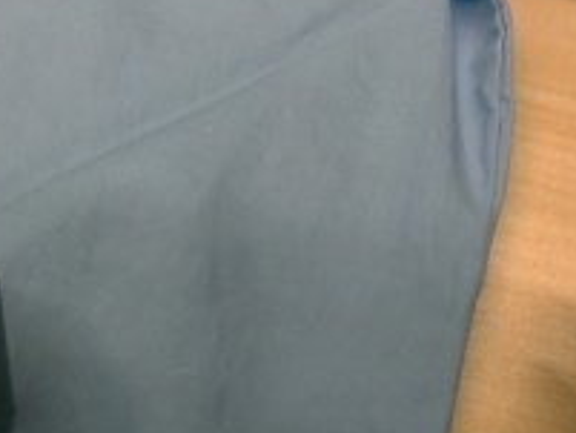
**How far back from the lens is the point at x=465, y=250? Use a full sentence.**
The camera's distance to the point at x=465, y=250 comes out to 4.3 in.

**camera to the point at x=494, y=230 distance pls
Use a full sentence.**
The depth of the point at x=494, y=230 is 4.5 in.

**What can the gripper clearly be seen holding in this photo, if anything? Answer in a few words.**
Nothing clearly visible

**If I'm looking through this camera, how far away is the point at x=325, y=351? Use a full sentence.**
Along the camera's viewing axis, the point at x=325, y=351 is 4.0 in out.

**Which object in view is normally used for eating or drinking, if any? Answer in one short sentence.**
No object for eating or drinking is in view.

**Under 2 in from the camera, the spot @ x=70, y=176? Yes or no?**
no

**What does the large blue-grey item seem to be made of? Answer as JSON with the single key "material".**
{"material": "fabric"}

